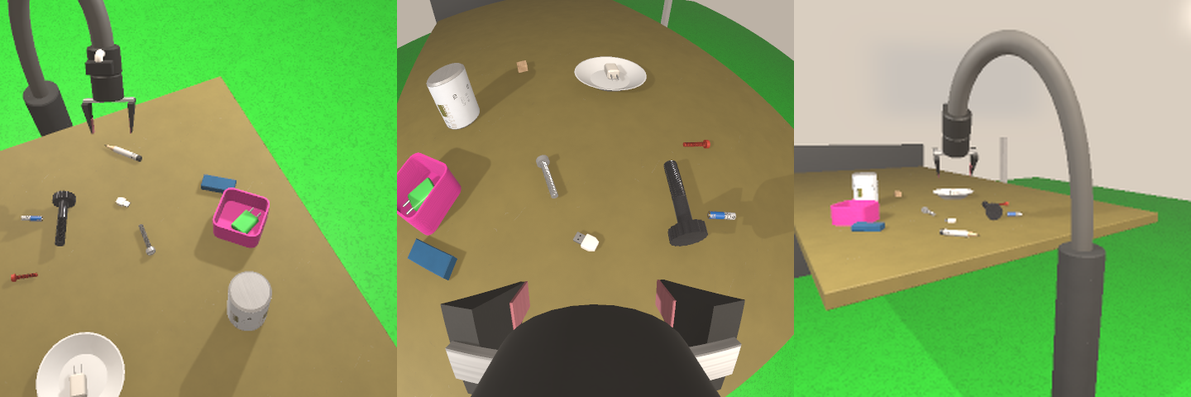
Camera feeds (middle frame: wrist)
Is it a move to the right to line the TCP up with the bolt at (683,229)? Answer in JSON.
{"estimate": true}

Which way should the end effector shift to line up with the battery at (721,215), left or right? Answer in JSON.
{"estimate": "right"}

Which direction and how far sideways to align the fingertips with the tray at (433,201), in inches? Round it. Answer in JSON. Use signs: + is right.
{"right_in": -8}

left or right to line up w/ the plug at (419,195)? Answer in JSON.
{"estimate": "left"}

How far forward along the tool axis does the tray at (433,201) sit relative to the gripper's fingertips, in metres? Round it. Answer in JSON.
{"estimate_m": 0.15}

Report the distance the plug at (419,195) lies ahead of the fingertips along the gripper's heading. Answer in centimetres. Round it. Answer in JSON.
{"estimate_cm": 17}

